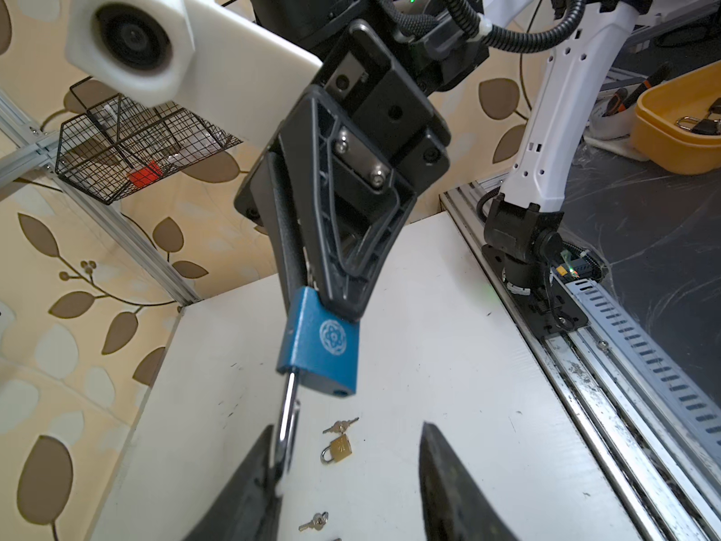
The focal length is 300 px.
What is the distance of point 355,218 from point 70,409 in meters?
0.663

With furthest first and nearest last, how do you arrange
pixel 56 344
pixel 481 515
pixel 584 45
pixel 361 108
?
pixel 56 344, pixel 584 45, pixel 361 108, pixel 481 515

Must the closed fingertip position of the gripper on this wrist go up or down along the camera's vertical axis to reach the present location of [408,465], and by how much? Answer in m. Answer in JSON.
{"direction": "down", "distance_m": 0.176}

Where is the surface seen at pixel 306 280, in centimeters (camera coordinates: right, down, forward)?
(-1.8, 0.3, 10.2)

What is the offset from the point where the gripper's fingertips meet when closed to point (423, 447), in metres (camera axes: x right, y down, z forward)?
(0.021, -0.004, -0.007)

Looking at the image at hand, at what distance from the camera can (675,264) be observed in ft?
1.417

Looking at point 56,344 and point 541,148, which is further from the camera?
point 56,344

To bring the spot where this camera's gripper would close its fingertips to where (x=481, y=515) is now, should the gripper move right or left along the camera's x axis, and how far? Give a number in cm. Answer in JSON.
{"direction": "right", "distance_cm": 2.8}

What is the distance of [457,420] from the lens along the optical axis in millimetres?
393

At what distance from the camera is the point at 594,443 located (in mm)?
333

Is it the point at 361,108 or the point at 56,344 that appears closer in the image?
the point at 361,108

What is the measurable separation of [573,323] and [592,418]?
4.44 inches

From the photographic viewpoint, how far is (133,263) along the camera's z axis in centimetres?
71.4

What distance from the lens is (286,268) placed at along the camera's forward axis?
10.3 cm

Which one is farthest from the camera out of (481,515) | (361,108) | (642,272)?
(642,272)

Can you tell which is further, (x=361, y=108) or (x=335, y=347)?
(x=361, y=108)

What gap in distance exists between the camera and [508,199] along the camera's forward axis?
1.297 ft

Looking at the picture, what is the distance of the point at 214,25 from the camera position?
108mm

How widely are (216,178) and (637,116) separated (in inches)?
32.49

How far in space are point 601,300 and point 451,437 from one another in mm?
279

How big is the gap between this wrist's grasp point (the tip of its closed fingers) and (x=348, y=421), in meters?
0.378

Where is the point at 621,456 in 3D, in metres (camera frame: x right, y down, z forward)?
(0.271, 0.180, 0.319)

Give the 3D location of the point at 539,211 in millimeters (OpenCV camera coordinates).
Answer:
(217, -67, 371)

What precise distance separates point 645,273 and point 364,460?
464 millimetres

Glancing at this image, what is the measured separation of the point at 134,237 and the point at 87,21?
0.766m

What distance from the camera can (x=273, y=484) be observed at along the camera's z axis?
7.9 cm

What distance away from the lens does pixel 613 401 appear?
0.356 m
